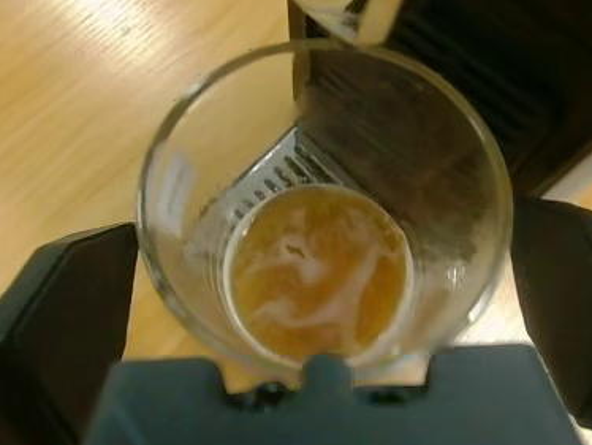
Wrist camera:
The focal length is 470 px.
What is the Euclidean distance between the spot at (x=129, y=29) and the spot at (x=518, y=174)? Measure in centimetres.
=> The distance is about 20.4 centimetres.
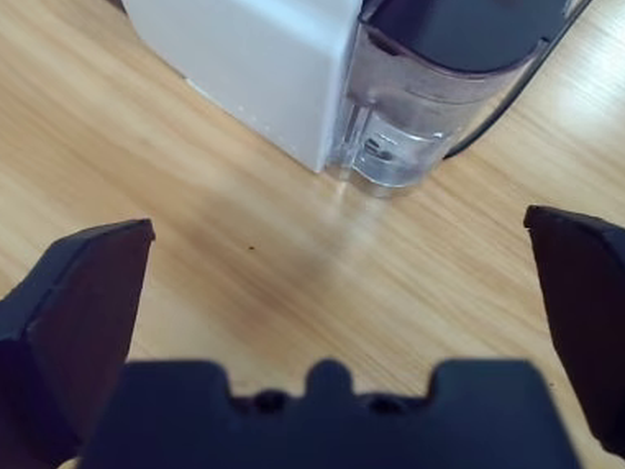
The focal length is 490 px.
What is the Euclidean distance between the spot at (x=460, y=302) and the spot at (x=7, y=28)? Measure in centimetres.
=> The distance is about 39.7 centimetres.
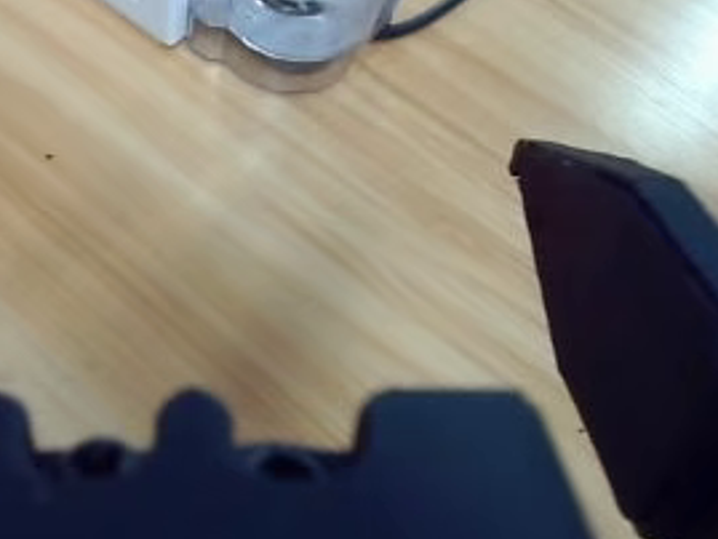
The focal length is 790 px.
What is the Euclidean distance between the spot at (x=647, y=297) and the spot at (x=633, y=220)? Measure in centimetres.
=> The distance is about 0.9 centimetres.
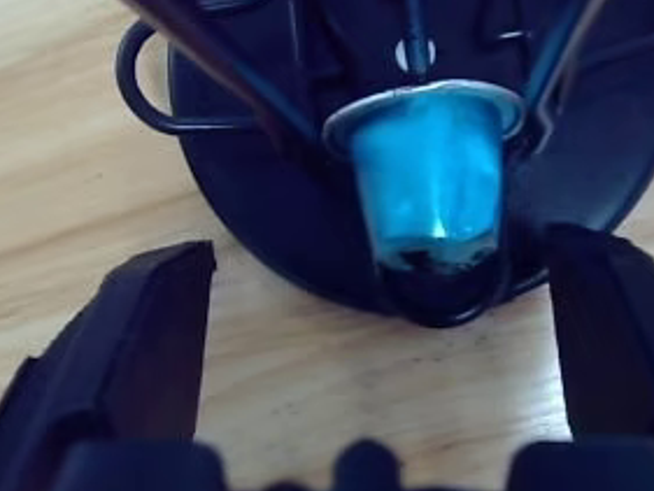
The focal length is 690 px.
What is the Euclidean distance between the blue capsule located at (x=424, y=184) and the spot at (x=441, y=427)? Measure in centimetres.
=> The distance is about 6.4 centimetres.
